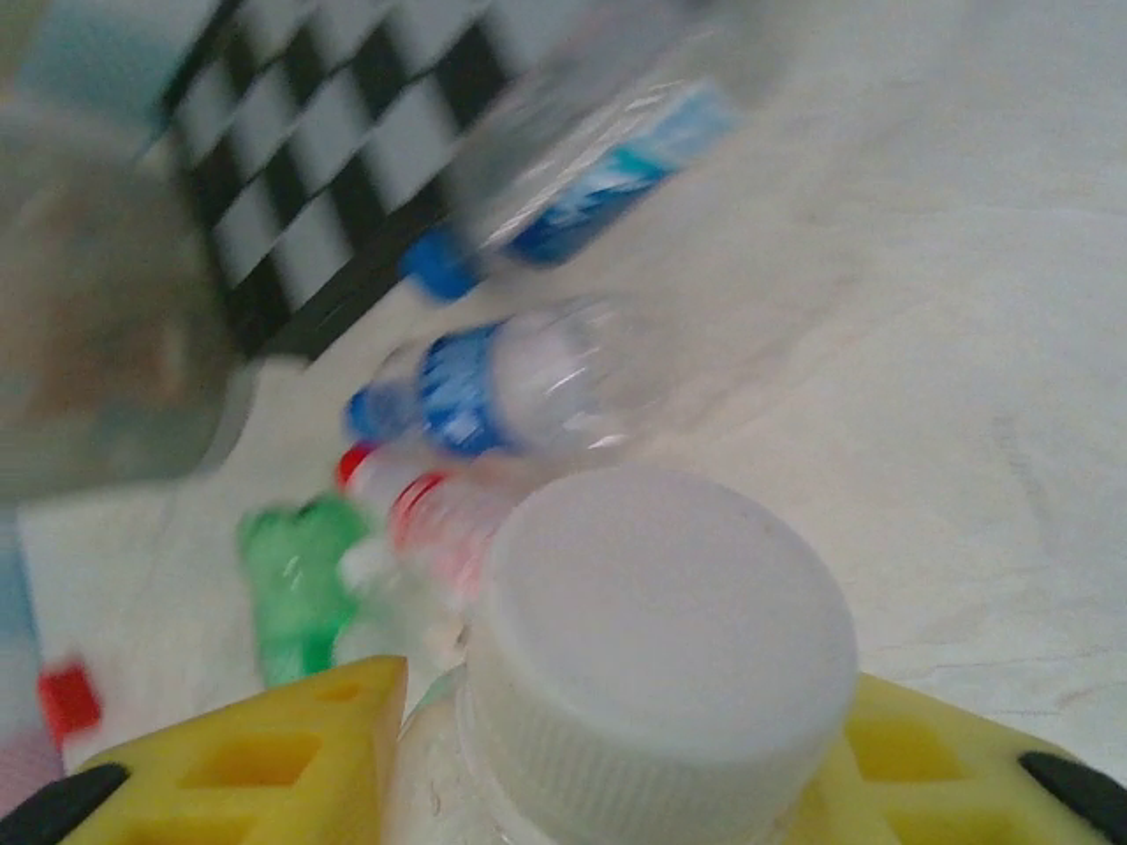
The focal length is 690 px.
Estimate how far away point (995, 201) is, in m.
0.21
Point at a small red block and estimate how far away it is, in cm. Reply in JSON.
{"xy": [67, 699], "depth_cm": 58.5}
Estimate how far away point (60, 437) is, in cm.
35.7
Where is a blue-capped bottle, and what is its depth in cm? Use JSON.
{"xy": [560, 379], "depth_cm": 24.6}
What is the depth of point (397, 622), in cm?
30.4
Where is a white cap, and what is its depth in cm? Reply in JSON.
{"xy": [662, 646], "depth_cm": 5.8}
